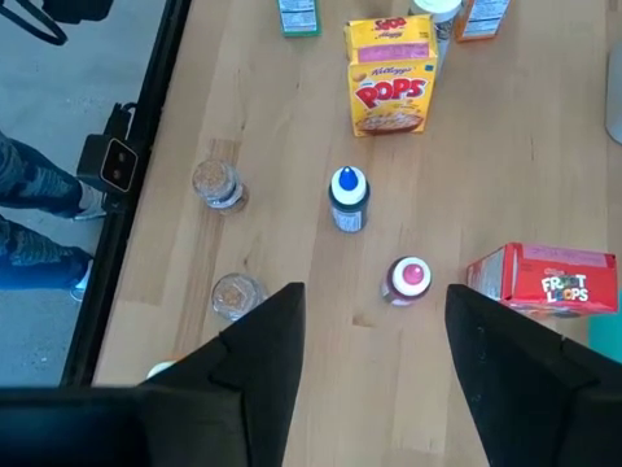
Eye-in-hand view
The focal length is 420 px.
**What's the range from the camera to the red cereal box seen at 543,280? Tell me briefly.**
Depth: 265 mm.

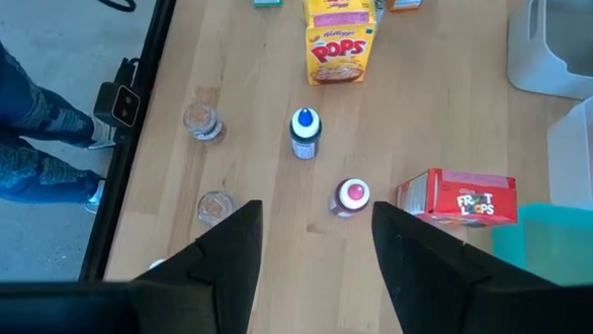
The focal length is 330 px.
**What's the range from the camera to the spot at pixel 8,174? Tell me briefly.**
Depth: 776 mm.

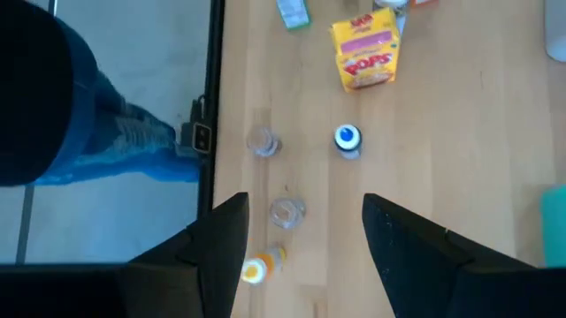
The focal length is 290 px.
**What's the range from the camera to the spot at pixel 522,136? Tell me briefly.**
Depth: 368 mm.

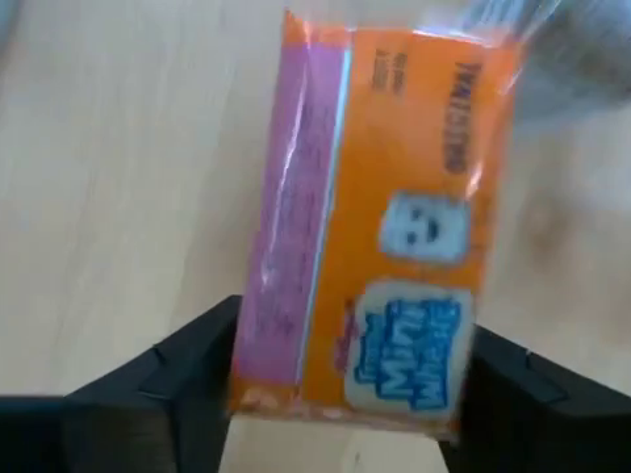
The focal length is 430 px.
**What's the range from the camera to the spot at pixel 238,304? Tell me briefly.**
Depth: 96 mm.

